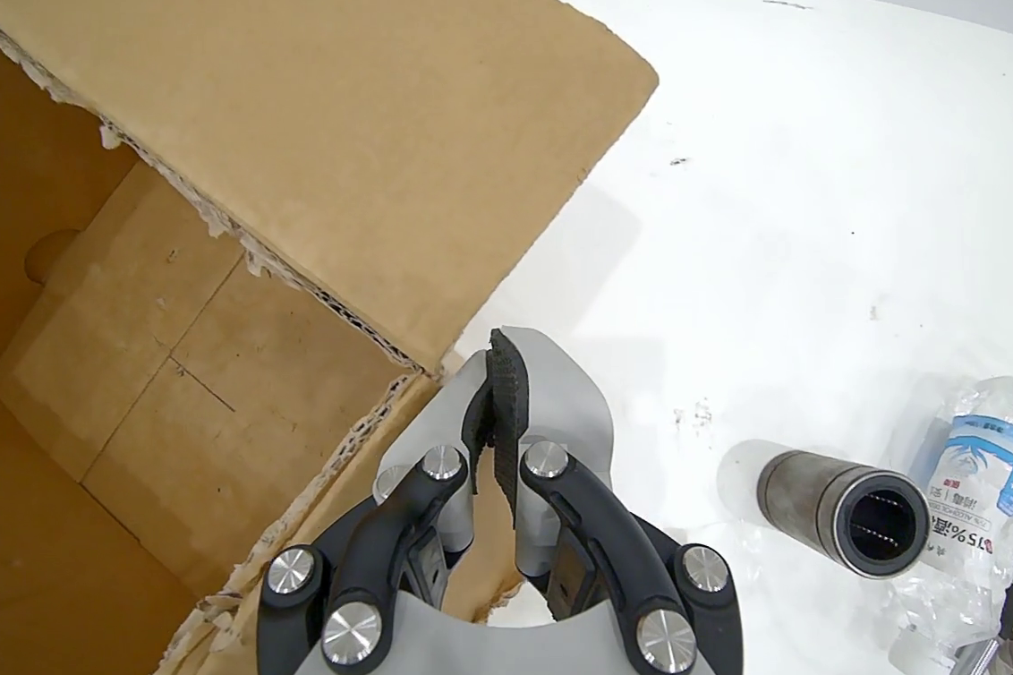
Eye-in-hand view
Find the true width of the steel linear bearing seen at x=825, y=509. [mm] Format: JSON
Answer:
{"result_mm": 48}
